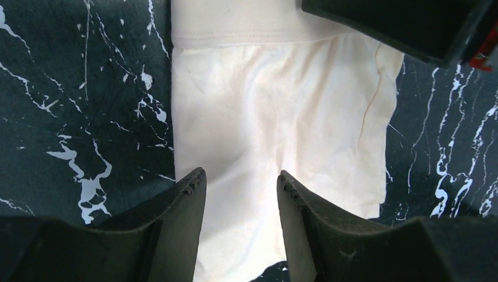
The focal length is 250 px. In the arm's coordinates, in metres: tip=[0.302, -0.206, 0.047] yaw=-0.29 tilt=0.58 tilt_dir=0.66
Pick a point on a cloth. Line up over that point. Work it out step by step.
Cloth: at (284, 94)
Spot straight below the gripper: (227, 156)
Gap right in the image ≈ 0.042 m
Gap up in the image ≈ 0.037 m
Image right, in the arm's axes = (cos(yaw), sin(yaw)) = (cos(-0.29), sin(-0.29)) = (0.958, -0.286)
Image up, in the arm's axes = (-sin(yaw), cos(yaw)) = (0.286, 0.958)
Move = gap right × image right + gap up × image up = 0.042 × (0.958, -0.286) + 0.037 × (0.286, 0.958) = (0.051, 0.023) m
New position = tip + move = (0.302, -0.206) + (0.051, 0.023) = (0.353, -0.183) m
Distance to move = √(0.051² + 0.023²) = 0.056 m
Lined up before moving (within 0.02 m)? 0.056 ≥ 0.02, so no
